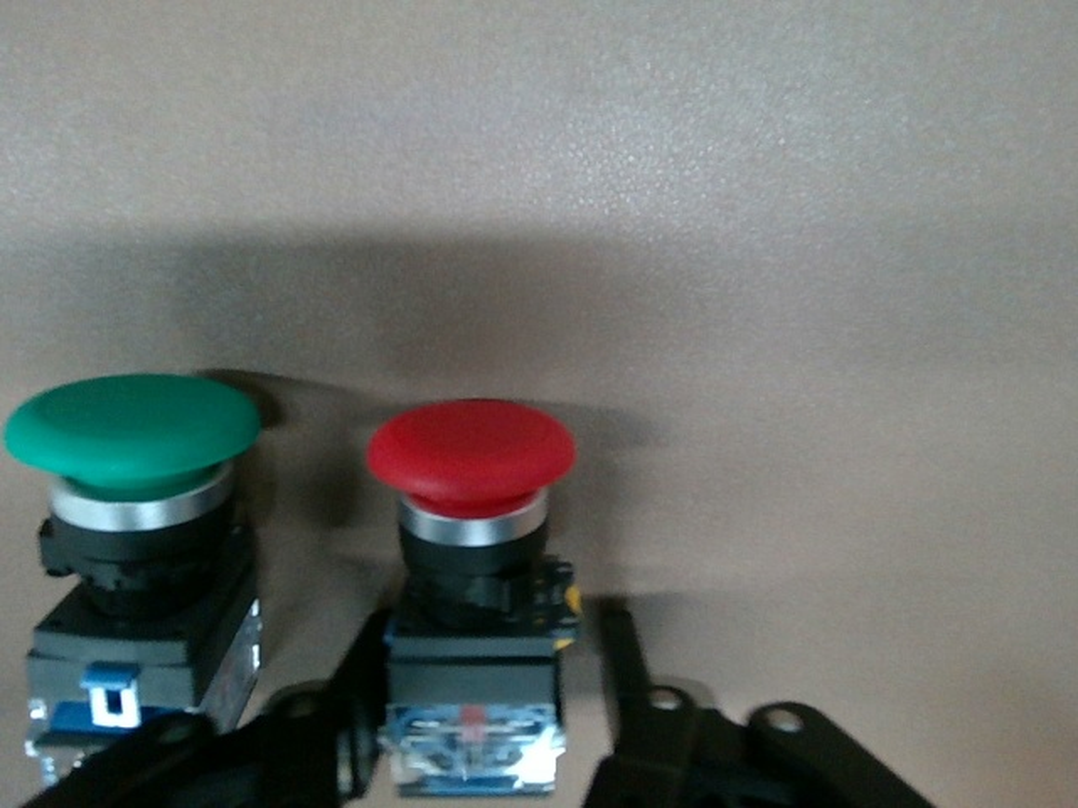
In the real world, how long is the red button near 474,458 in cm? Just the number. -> 3.9
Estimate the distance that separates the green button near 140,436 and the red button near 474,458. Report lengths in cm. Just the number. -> 5.9
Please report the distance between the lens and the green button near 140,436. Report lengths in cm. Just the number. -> 11.5
